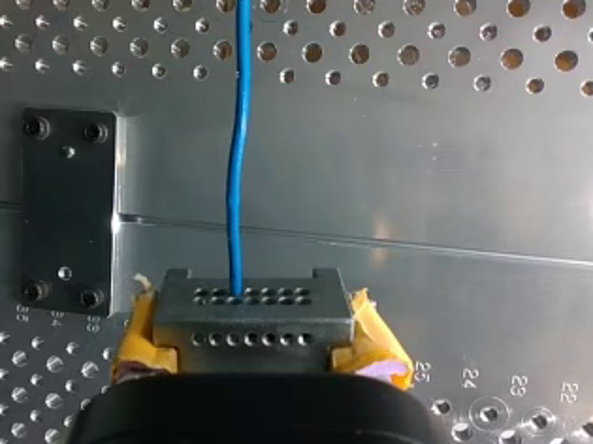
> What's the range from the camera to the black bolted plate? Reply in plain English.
The camera is 27.7 centimetres from the black bolted plate.
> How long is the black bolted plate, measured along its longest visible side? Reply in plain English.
9.8 centimetres or so.
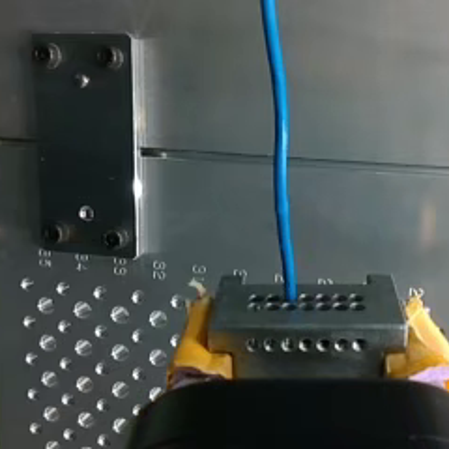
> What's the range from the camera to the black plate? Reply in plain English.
The camera is 25.6 centimetres from the black plate.
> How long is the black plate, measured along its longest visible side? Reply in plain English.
9.8 centimetres or so.
